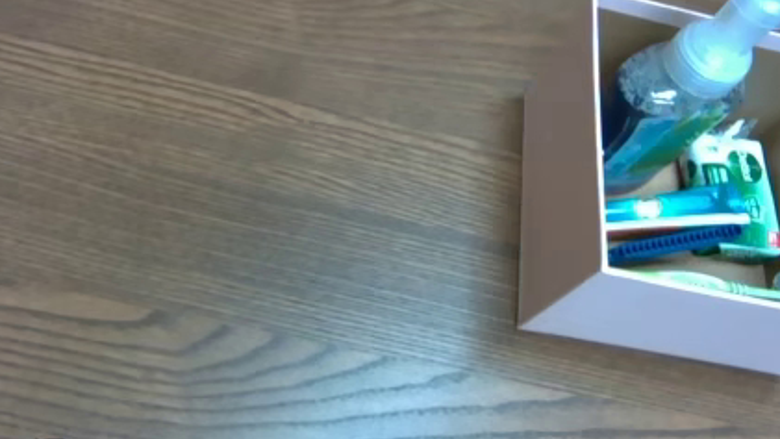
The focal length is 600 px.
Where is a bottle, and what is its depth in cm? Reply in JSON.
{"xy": [680, 80], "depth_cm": 32.5}
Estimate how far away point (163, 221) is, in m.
0.359
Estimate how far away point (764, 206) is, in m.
0.410
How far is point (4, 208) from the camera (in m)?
0.344
